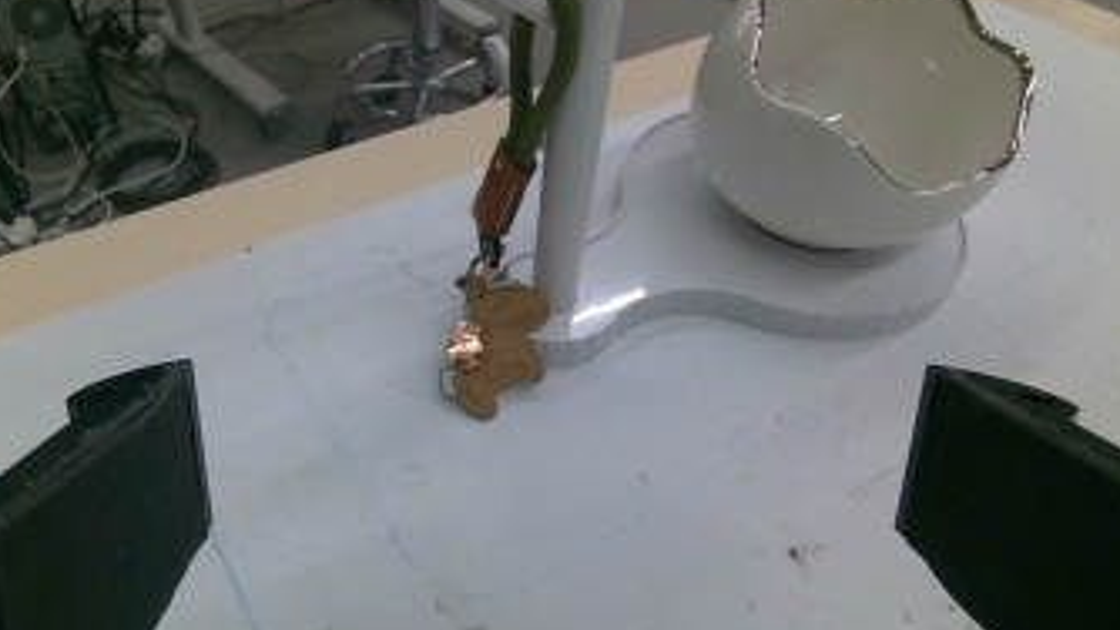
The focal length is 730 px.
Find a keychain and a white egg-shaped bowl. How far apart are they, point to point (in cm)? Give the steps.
Keychain: at (491, 353), depth ≈ 28.9 cm
White egg-shaped bowl: at (863, 98), depth ≈ 35.1 cm
Gap across the image ≈ 22.1 cm
Depth gap = 35.1 - 28.9 = 6.2 cm
Straight-line distance = √(gap across the image² + depth gap²) = √(22.1² + 6.2²) = 23.0 cm
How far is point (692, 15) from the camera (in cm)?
203.1
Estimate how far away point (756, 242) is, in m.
0.339
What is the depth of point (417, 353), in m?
0.305
